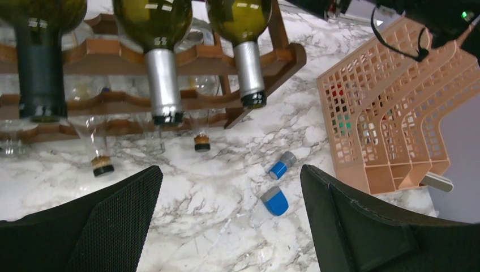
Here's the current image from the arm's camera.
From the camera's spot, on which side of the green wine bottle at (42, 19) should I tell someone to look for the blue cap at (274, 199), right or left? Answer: Right
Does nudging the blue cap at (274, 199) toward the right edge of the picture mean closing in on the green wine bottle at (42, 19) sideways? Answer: No
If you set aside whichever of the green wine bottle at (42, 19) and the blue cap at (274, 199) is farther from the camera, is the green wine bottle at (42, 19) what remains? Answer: Yes
